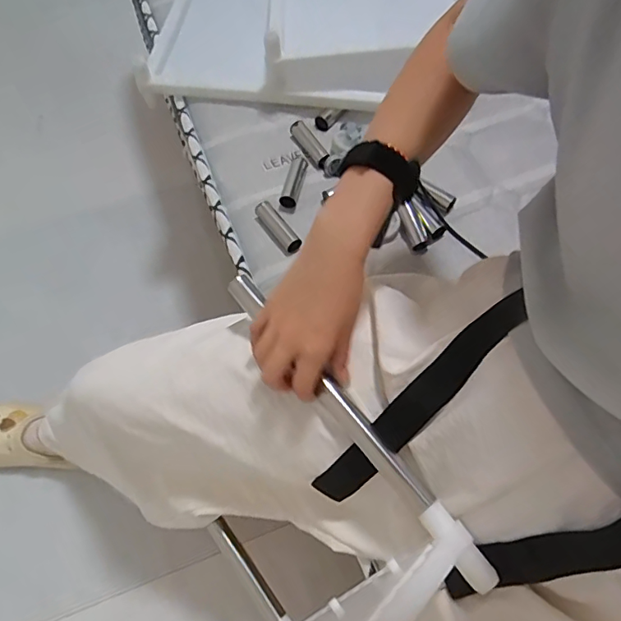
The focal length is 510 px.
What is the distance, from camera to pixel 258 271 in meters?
0.622

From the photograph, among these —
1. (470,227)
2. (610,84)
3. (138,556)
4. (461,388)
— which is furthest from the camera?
(138,556)

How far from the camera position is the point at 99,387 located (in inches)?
20.06

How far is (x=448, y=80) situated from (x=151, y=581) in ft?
2.734

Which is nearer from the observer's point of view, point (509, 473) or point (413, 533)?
point (509, 473)

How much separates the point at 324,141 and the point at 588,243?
520 millimetres

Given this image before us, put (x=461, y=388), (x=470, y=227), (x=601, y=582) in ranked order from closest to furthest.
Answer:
(x=601, y=582) < (x=461, y=388) < (x=470, y=227)

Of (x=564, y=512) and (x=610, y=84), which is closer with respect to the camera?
(x=610, y=84)

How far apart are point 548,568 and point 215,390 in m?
0.298

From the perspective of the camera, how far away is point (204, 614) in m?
0.844

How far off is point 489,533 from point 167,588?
0.665 m

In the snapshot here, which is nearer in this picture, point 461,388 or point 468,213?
point 461,388

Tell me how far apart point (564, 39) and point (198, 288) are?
914mm

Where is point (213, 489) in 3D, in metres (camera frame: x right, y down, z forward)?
(-0.102, 0.186, 0.528)

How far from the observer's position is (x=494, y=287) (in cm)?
39.9

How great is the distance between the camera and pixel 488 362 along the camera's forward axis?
37.0cm

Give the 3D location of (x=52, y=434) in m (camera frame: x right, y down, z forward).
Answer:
(-0.390, 0.187, 0.766)

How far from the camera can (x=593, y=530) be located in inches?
12.09

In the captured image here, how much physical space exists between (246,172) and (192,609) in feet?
2.333

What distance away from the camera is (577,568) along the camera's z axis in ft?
1.067

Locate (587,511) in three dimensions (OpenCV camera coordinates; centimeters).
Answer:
(16.9, 12.2, 30.8)

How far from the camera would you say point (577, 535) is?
317 mm

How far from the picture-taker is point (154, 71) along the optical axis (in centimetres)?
78.1
